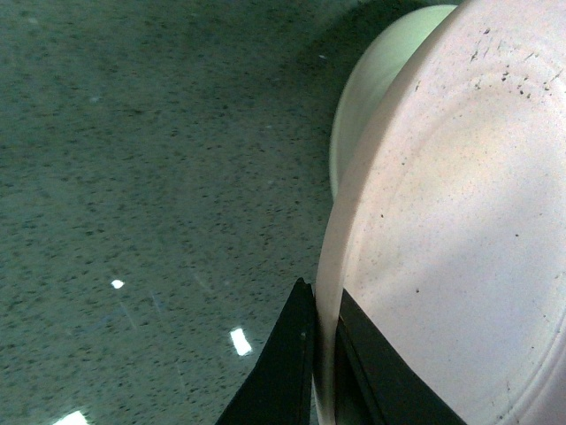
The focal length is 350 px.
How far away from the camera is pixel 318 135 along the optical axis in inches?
9.47

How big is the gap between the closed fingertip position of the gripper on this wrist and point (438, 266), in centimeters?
5.3

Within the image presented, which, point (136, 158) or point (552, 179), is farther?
point (136, 158)

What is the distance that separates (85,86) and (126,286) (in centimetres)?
11.0

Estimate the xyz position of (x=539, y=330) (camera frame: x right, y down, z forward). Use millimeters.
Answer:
(124, 55, 169)

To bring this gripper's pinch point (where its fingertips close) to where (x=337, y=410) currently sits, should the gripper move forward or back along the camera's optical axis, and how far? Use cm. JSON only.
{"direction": "back", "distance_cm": 1.9}

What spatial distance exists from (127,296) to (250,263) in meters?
0.07

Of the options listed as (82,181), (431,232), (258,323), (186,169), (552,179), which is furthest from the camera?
(258,323)

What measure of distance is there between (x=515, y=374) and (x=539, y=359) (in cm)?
1.8

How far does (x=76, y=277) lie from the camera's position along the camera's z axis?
0.19 metres

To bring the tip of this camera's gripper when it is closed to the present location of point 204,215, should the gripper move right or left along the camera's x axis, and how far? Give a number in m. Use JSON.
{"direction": "left", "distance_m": 0.056}

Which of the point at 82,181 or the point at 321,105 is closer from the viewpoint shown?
the point at 82,181

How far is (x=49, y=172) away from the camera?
18.0 cm

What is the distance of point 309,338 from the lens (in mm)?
76

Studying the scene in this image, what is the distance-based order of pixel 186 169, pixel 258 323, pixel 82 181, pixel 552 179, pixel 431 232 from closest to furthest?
1. pixel 431 232
2. pixel 552 179
3. pixel 82 181
4. pixel 186 169
5. pixel 258 323

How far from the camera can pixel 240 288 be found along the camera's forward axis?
0.23 m

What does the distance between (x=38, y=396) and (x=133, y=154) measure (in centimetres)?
13.7

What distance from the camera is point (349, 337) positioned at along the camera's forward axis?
0.08 m

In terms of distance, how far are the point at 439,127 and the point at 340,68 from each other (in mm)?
146

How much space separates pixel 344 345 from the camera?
0.08 metres

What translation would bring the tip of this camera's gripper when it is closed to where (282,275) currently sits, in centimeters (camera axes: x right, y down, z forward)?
(-0.9, 1.7, 13.4)

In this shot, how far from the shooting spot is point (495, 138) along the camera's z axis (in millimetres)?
132

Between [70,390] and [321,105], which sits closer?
[70,390]

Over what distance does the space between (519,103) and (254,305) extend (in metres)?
0.18

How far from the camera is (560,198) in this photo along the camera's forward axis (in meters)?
0.16

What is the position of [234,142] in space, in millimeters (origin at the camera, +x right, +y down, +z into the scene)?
(-29, -46, 218)

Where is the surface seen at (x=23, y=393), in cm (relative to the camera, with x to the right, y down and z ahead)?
(-13.4, 9.1, 18.1)
